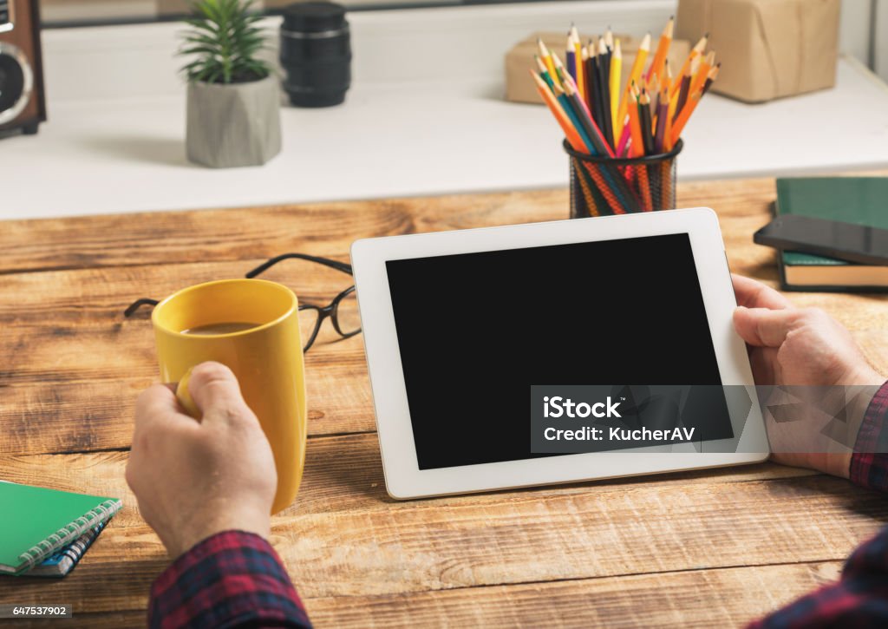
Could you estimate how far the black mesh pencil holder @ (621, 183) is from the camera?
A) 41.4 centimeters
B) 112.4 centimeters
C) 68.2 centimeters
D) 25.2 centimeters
B
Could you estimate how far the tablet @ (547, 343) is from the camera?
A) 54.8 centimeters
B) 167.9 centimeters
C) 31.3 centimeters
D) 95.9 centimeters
D
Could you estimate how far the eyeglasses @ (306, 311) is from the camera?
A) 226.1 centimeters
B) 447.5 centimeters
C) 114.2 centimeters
C
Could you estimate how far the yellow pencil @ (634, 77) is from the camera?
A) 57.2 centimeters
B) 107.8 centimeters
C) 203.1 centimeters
B
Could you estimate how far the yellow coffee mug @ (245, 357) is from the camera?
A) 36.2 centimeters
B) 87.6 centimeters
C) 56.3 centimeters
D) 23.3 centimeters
B
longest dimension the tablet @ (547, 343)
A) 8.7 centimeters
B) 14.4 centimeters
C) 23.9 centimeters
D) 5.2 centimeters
C
